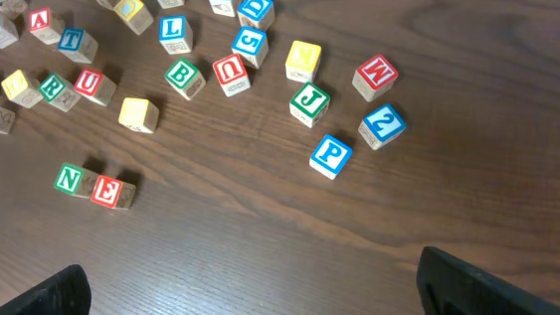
Someone behind the camera has a finger on the yellow-faced cube at <139, 112>. Should I tell them to slide it left or right to reach the yellow block at <302, 60>?
(1) left
(2) right
Answer: 2
Which is safer from a crop that removes the bottom part of the photo, the yellow-faced cube at <139, 112> or the yellow block at <302, 60>?
(1) the yellow block
(2) the yellow-faced cube
Answer: 1
In the camera's image, would moving the yellow-faced cube at <139, 112> straight to the right head it toward the yellow block at <302, 60>?
(1) yes
(2) no
Answer: 1
